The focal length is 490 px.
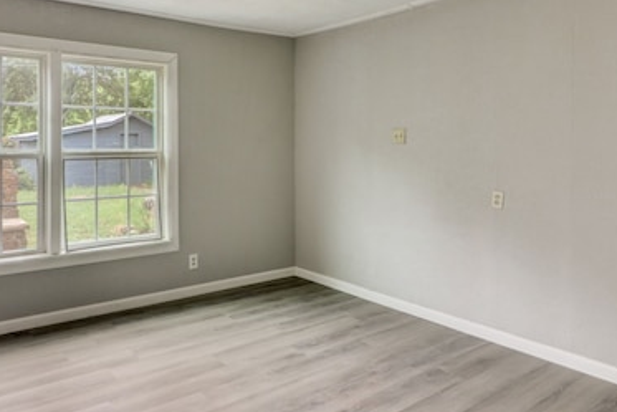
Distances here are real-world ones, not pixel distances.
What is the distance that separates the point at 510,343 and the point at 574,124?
1459 mm

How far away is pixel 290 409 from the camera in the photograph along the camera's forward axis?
8.52ft

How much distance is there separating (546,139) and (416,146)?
3.08 feet

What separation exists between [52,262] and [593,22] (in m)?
3.80

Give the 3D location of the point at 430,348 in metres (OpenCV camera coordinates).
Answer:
(0.77, 0.91, 3.45)

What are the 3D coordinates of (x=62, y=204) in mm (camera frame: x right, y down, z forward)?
(-1823, -11, 3419)

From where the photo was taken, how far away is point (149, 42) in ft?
12.3

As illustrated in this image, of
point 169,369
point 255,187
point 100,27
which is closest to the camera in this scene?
point 169,369

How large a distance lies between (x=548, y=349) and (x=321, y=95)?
8.67 feet

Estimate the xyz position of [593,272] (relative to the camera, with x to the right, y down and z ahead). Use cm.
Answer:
(161, 36, 312)

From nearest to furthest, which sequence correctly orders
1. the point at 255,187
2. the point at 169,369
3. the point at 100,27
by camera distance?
the point at 169,369
the point at 100,27
the point at 255,187

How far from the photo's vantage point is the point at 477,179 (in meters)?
3.58

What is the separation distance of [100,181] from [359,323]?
2264 millimetres

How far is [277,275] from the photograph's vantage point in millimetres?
4887

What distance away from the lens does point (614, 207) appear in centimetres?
300

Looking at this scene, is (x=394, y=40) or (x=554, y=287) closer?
(x=554, y=287)

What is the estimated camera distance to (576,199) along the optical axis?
3138mm

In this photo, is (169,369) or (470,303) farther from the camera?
(470,303)

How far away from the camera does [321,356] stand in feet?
10.6

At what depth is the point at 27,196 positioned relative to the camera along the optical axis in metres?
3.29

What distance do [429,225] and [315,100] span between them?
1618 mm

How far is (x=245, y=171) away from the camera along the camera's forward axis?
4.52 metres
